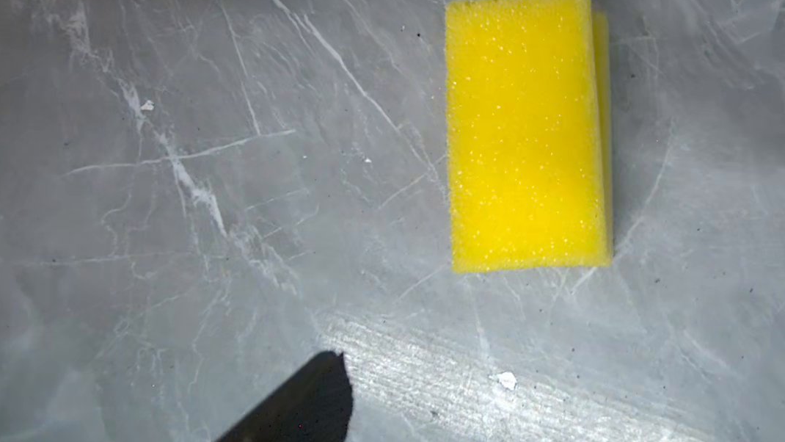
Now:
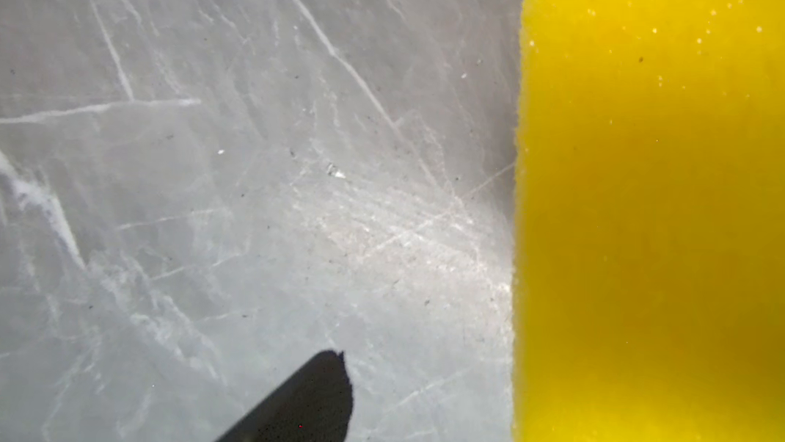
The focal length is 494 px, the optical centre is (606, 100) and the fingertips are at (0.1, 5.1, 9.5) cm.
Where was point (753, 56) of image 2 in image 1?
[547, 50]
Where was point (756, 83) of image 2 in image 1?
[550, 62]
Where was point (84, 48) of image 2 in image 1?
[237, 111]
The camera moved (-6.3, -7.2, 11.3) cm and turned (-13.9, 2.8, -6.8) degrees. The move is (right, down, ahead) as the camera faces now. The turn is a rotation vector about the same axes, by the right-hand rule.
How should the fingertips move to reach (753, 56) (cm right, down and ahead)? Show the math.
In image 1: (547, 50)
Lens distortion: small
Without the rotation = (547, 50) rotated by (13.9, -2.8, 6.8) degrees = (532, -86)
Shift in x = 532 - 753 = -221 px
Pixels from centre = 532 - 606 = -74 px
Depth = (focal length · move right - pixels from centre · move ahead) / shift = (494 · (-6.3) - (-74) · 11.3) / (-221) = (-3112.2 - (-836.2)) / (-221) = -2276 / (-221) = 10.3 cm
Right of the camera = (x - centre x) · depth / focal length = (753 - 606) · 10.3 / 494 = 3.1 cm
Down from the camera = (y - centre y) · depth / focal length = (56 - 100) · 10.3 / 494 = -0.9 cm
From the fingertips = (right, down, depth) - fingertips = (3.1, -0.9, 10.3) - (0.1, 5.1, 9.5) = (3.0, -6.0, 0.8) cm
Would the fingertips close on that exact spot? no
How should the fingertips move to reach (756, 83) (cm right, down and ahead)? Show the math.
In image 1: (550, 62)
Lens distortion: small
Without the rotation = (550, 62) rotated by (13.9, -2.8, 6.8) degrees = (534, -72)
Shift in x = 534 - 756 = -222 px
Pixels from centre = 534 - 606 = -72 px
Depth = (focal length · move right - pixels from centre · move ahead) / shift = (494 · (-6.3) - (-72) · 11.3) / (-222) = (-3112.2 - (-813.6)) / (-222) = -2298.6 / (-222) = 10.4 cm
Right of the camera = (x - centre x) · depth / focal length = (756 - 606) · 10.4 / 494 = 3.2 cm
Down from the camera = (y - centre y) · depth / focal length = (83 - 100) · 10.4 / 494 = -0.4 cm
From the fingertips = (right, down, depth) - fingertips = (3.2, -0.4, 10.4) - (0.1, 5.1, 9.5) = (3.1, -5.5, 0.9) cm
Would the fingertips close on that exact spot? no
